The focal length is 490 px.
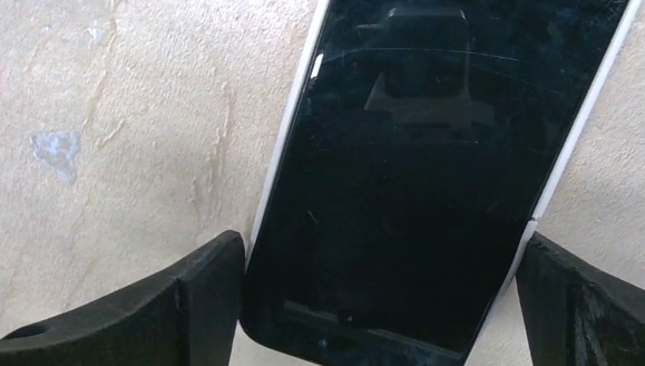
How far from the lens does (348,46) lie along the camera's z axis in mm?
124

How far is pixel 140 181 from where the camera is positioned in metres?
0.164

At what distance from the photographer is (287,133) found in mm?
133

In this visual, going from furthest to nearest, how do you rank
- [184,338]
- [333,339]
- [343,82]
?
[333,339]
[343,82]
[184,338]

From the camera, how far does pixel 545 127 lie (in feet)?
0.394

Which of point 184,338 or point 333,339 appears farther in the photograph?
point 333,339

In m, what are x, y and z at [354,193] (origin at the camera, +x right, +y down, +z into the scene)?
(0.009, 0.003, 0.134)

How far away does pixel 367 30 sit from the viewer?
12.2 centimetres

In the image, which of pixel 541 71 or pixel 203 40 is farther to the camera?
pixel 203 40

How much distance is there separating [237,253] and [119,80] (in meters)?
0.064

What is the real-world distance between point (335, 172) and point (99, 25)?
0.082 meters

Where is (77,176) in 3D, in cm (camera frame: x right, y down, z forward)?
(-7.8, -0.2, 16.8)

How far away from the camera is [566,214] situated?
139 mm

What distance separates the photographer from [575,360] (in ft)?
0.312

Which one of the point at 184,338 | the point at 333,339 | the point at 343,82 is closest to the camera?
the point at 184,338

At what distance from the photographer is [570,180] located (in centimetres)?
13.6

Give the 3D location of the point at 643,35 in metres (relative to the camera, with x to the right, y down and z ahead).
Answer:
(0.086, -0.040, 0.120)

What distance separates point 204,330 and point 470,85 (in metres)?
0.088

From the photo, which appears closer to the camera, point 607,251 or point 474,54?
point 474,54

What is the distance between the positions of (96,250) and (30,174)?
32 mm

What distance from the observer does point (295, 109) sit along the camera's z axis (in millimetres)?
131

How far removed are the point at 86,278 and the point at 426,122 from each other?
5.19 inches

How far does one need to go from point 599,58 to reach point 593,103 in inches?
0.44
